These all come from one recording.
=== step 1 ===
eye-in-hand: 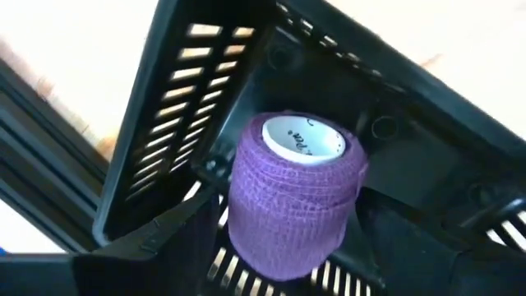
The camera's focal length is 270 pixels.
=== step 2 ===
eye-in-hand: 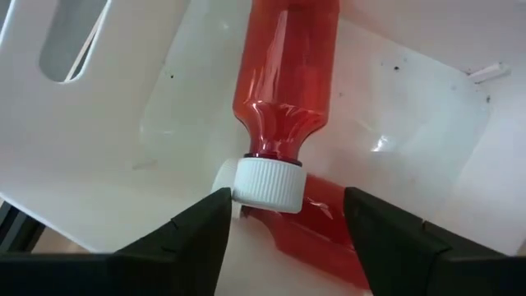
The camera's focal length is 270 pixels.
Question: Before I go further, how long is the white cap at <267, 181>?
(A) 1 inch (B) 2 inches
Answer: A

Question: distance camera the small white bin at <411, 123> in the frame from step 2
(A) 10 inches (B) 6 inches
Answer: B

